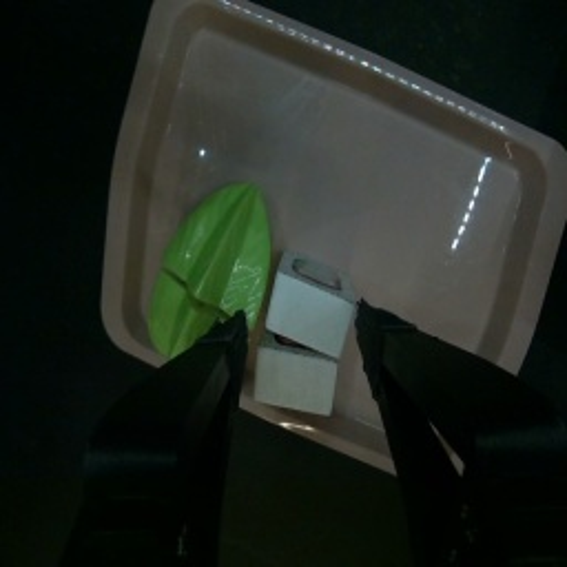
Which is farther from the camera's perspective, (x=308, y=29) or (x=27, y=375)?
(x=27, y=375)

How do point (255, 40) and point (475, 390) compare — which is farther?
point (255, 40)

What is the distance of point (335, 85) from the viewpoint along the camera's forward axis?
0.189 meters

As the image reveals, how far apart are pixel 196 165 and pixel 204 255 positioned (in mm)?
49

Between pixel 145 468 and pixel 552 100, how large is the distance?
223 mm

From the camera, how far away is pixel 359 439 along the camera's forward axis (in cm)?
20.3

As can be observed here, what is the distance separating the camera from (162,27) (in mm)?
188

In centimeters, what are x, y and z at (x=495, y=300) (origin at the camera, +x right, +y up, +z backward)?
(11.6, -0.8, -19.1)

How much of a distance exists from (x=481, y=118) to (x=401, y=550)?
195mm

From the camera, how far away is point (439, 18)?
0.181 meters

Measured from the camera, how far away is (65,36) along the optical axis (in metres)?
0.203

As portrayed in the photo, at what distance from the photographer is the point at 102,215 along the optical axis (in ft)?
0.695

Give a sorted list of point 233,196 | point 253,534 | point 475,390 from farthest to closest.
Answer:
point 253,534, point 233,196, point 475,390

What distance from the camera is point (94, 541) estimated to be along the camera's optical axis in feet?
0.216

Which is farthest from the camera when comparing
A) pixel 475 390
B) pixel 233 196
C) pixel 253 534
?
pixel 253 534

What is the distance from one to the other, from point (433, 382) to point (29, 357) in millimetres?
251

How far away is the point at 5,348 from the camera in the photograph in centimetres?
22.9

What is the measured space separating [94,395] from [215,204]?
5.16 inches

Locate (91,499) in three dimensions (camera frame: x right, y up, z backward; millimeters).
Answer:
(-39, -33, -70)

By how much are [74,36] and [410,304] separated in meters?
0.228

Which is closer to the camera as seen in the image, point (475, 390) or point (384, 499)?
point (475, 390)

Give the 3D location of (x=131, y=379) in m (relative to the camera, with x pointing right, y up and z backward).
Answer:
(-0.098, -0.047, -0.221)

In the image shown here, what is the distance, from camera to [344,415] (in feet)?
0.685
